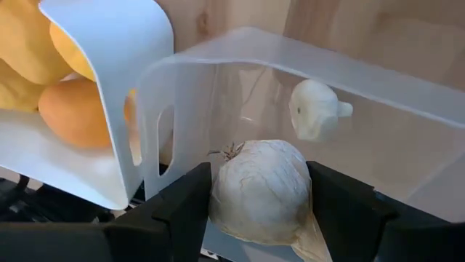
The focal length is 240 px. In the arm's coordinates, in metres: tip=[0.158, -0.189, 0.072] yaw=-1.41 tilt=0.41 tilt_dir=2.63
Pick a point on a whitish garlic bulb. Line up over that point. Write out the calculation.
Whitish garlic bulb: pixel (261, 191)
Going straight down, the gripper lands at: (256, 174)
Error right in the picture ≈ 0.005 m
Error up in the picture ≈ 0.012 m, ignoring height (the point only appears below the landing spot because of the viewpoint)
Picture right, in the arm's axes = (cos(yaw), sin(yaw)) = (cos(-1.41), sin(-1.41)) = (0.160, -0.987)
Picture up, in the arm's axes = (-sin(yaw), cos(yaw)) = (0.987, 0.160)
Move = error right * picture right + error up * picture up = 0.005 * (0.160, -0.987) + 0.012 * (0.987, 0.160) = (0.013, -0.003) m
Goal = tip + move = (0.158, -0.189) + (0.013, -0.003) = (0.171, -0.192) m
Distance to move = sqrt(0.013^2 + (-0.003)^2) = 0.013 m
Lined up already (within 0.02 m)? 0.013 < 0.02, so yes
